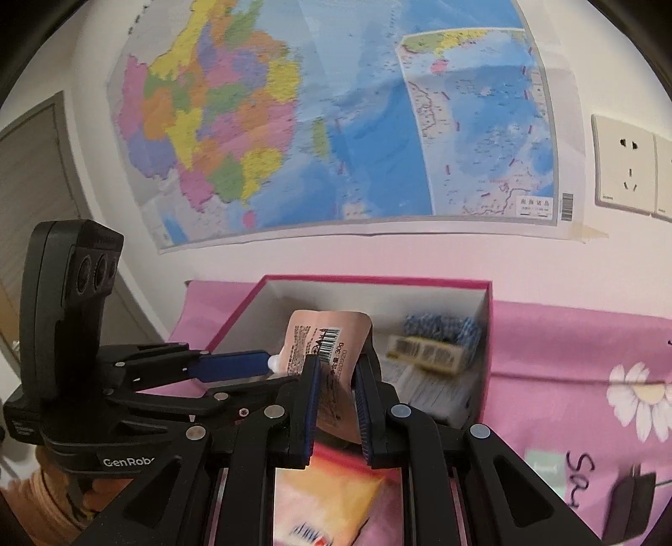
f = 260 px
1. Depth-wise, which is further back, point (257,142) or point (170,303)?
point (170,303)
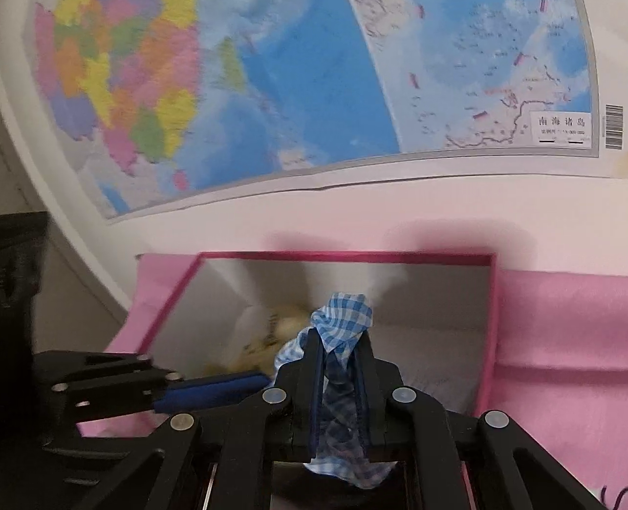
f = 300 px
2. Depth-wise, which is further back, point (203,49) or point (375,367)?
point (203,49)
